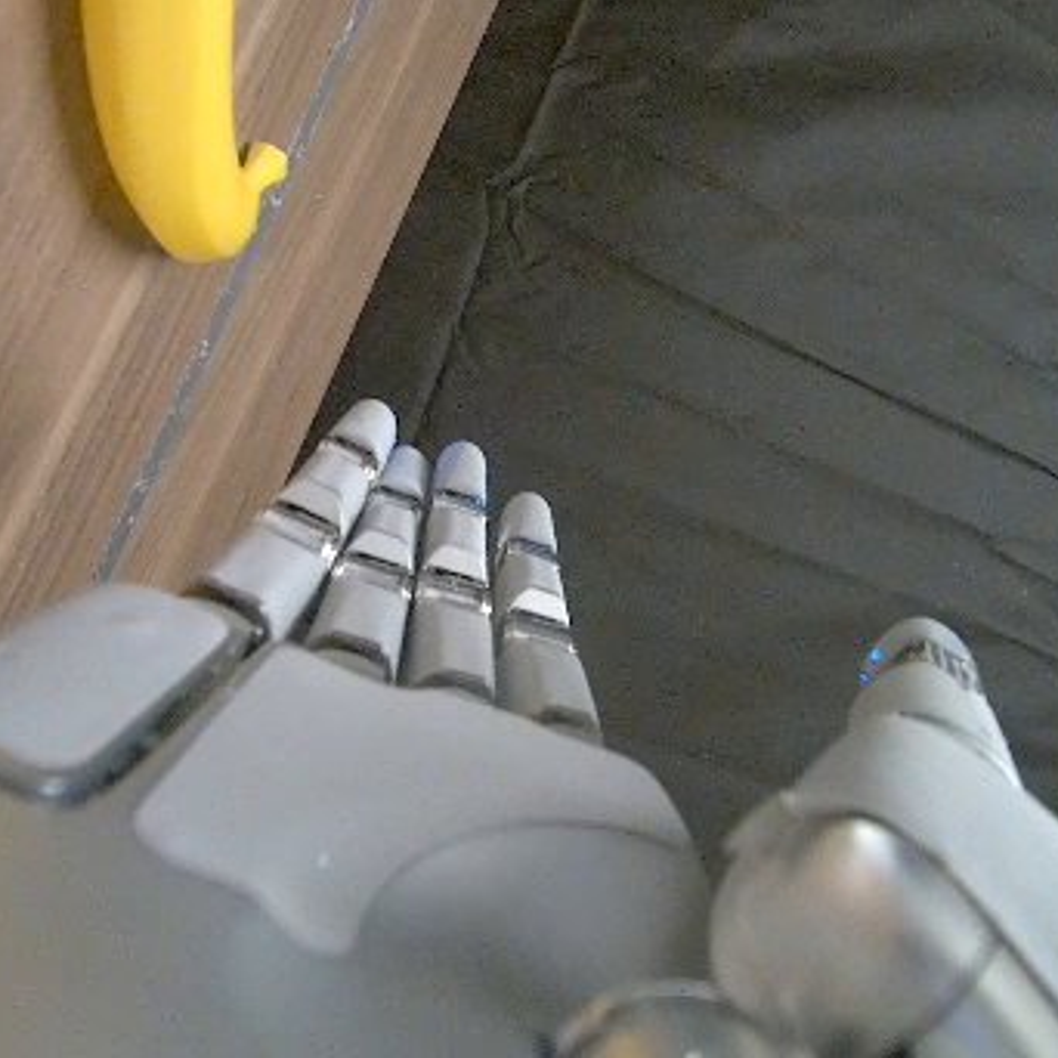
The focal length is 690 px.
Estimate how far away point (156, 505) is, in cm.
35.0
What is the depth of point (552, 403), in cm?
63.2
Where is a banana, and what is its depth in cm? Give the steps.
Location: (153, 69)
Opposite edges: (93, 116), (232, 83)
Size in the image = √((232 − 93)² + (116 − 83)²) = 143 px
Physical size ≈ 3.8 cm
Depth = focal length × physical size / size in the image = 690 × 3.8 / 143 = 18.3 cm
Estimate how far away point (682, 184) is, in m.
0.651
